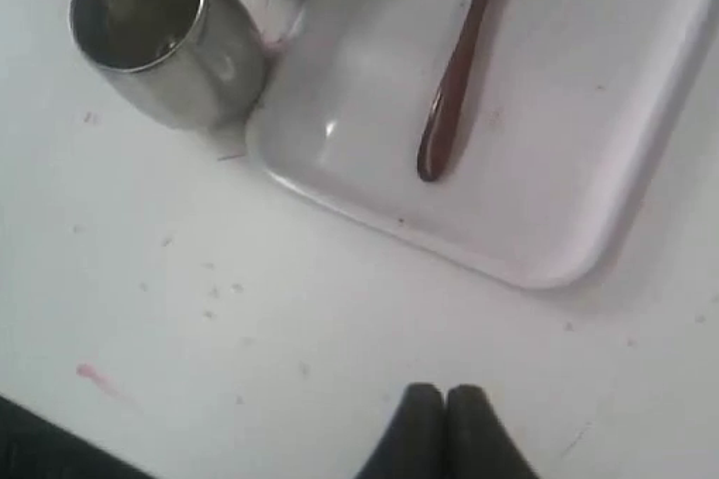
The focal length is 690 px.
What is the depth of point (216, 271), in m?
0.37
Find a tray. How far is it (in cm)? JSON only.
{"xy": [550, 245], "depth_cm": 34.6}
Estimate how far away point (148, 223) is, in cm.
38.1
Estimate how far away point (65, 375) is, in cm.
36.6
